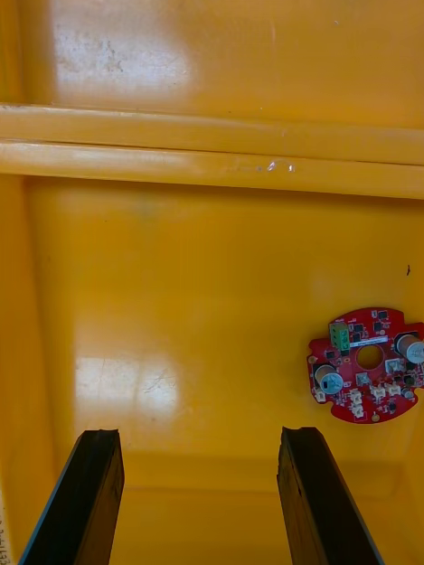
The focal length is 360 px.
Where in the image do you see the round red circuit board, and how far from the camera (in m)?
[367,364], 0.269 m

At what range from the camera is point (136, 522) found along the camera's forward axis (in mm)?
294

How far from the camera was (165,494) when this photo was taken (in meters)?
0.314

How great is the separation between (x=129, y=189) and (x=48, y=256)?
2.92 inches

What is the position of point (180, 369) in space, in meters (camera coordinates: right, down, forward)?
(-0.024, 0.066, 0.273)

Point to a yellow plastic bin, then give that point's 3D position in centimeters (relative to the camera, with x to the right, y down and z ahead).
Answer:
[176, 289], at (-2.5, 0.5, 25.0)

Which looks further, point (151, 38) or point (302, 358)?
point (302, 358)

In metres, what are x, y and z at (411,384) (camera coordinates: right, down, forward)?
(0.147, 0.075, 0.264)

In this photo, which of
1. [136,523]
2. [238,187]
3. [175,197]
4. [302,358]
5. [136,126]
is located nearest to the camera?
[136,126]

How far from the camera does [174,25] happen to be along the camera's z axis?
19.5 cm

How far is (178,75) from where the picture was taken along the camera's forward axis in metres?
0.204

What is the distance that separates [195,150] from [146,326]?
0.466 feet

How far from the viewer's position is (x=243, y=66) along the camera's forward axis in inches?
8.01

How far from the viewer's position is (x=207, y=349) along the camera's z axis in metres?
0.268

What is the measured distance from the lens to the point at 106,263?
24.2 centimetres

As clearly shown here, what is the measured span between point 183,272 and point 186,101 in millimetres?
108

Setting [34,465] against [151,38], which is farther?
[34,465]

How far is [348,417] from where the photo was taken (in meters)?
0.272

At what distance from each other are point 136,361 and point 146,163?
161 millimetres
